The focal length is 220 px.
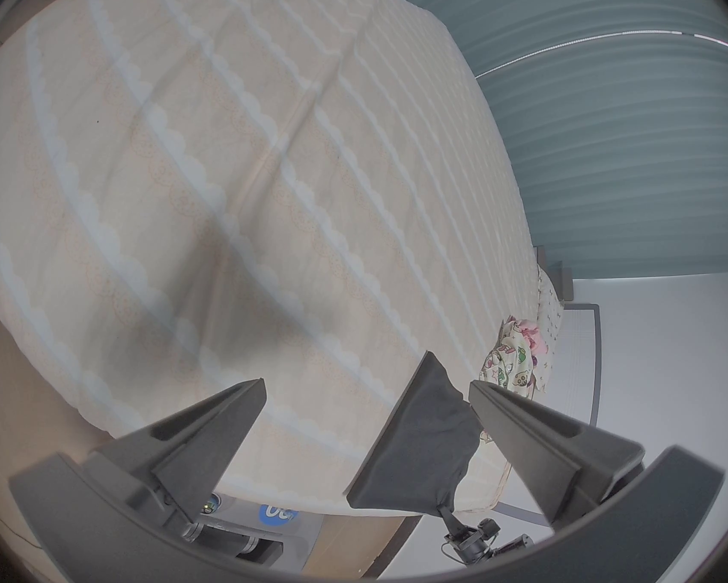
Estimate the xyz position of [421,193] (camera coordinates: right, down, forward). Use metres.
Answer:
(0.087, -0.146, 0.309)

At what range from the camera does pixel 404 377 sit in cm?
28.2

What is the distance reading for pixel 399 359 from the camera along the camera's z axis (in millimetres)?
275

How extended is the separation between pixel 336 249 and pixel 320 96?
17.2 cm

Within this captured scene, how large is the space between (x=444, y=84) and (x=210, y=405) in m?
0.725

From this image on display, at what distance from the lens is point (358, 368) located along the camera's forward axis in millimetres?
230

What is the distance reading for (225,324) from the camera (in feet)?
0.475

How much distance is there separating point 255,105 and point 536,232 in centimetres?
194.6

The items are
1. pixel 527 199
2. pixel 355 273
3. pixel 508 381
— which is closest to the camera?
pixel 355 273

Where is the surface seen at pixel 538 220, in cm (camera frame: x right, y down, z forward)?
(130.5, -50.7, 134.3)

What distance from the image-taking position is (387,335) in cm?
25.9

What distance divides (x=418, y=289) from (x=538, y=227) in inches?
67.75

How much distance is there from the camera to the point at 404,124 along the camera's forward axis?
0.286 m

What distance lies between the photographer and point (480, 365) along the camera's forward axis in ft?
1.587

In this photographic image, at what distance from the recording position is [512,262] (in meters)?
0.710

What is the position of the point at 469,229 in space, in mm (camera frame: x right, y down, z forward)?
(225, -130, 433)

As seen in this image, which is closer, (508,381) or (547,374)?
(508,381)

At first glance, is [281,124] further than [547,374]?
No

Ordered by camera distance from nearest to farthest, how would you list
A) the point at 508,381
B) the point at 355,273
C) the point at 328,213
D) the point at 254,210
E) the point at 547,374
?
the point at 254,210
the point at 328,213
the point at 355,273
the point at 508,381
the point at 547,374

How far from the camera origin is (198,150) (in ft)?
0.399

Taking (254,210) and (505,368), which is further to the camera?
(505,368)

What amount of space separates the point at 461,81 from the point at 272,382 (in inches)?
37.90

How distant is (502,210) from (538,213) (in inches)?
41.87
